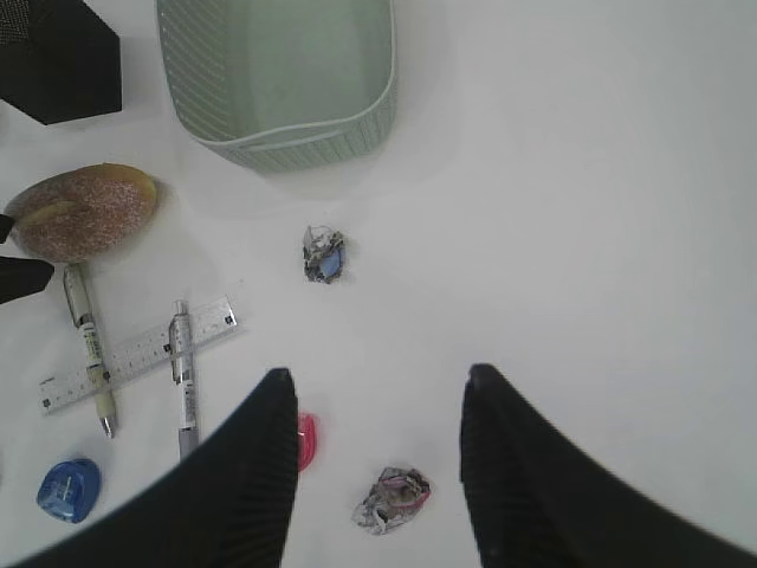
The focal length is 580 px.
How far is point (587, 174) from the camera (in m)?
0.426
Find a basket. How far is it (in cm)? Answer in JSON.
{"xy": [282, 85], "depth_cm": 47.5}
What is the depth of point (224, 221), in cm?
46.0
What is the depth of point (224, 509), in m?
0.071
